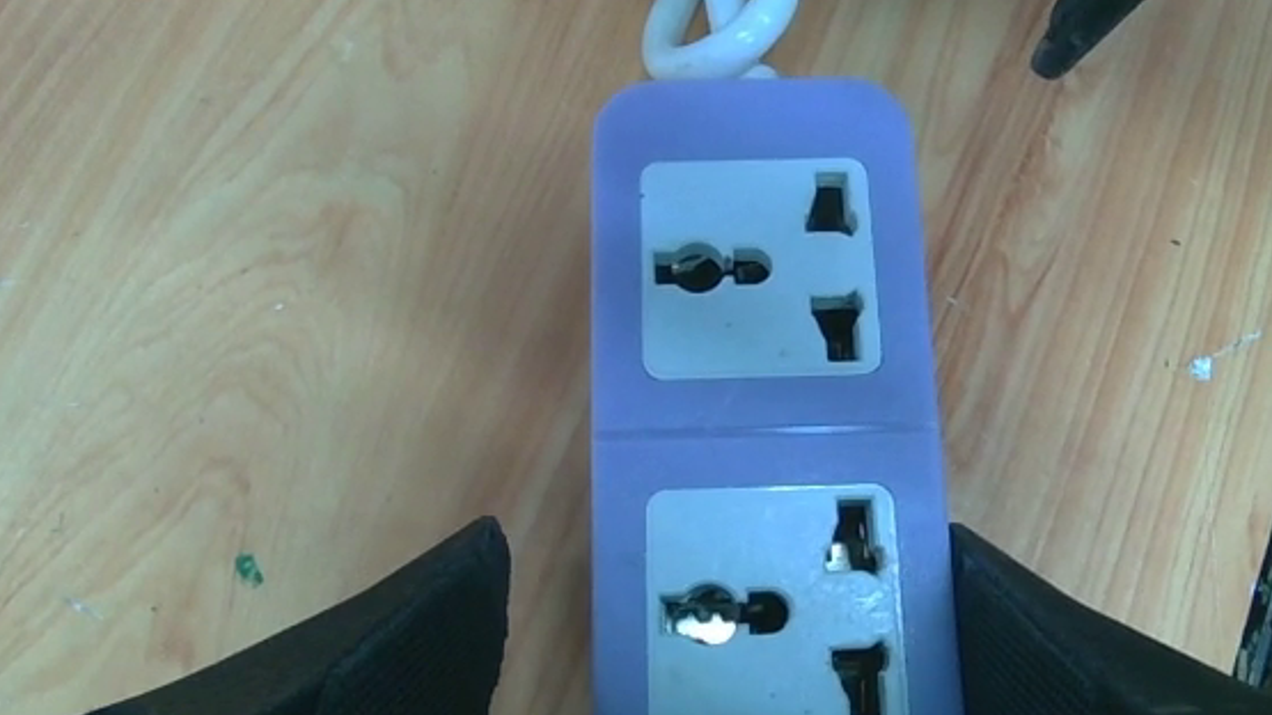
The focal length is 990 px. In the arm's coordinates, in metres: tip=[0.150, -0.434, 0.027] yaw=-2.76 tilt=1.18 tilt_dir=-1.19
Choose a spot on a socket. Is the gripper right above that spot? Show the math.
Socket: at (773, 633)
Where the gripper would land: (716, 539)
Error right in the image ≈ 0.008 m
Error up in the image ≈ -0.015 m
Image right, in the arm's axes = (cos(yaw), sin(yaw)) = (cos(-2.76), sin(-2.76)) = (-0.928, -0.372)
Image up, in the arm's axes = (-sin(yaw), cos(yaw)) = (0.372, -0.928)
Move = error right × image right + error up × image up = 0.008 × (-0.928, -0.372) + (-0.015) × (0.372, -0.928) = (-0.013, 0.011) m
Goal = tip + move = (0.150, -0.434) + (-0.013, 0.011) = (0.137, -0.423) m
Length of the move = √((-0.013)² + 0.011²) = 0.017 m
Lined up (within 0.02 m)? 0.017 < 0.02, so yes
